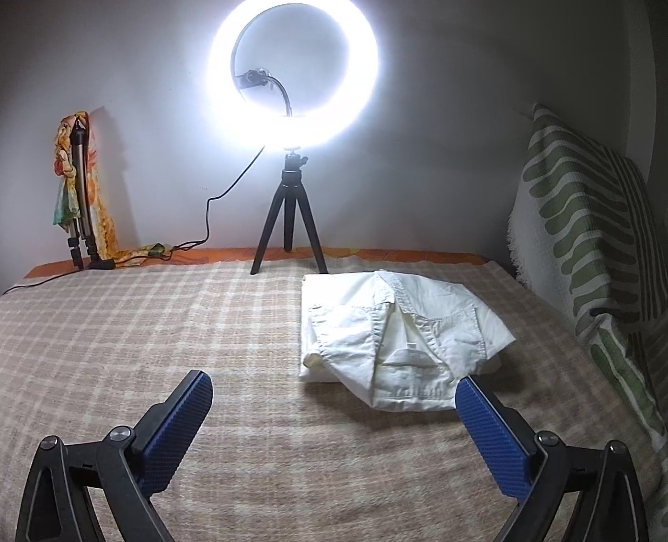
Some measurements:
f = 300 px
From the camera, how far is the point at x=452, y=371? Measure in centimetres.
Its depth is about 27.5 cm.

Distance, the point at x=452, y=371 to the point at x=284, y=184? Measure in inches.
Best guess: 13.8 in.

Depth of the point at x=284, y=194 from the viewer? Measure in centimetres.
Looks like 44.7 cm.

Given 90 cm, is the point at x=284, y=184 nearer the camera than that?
yes

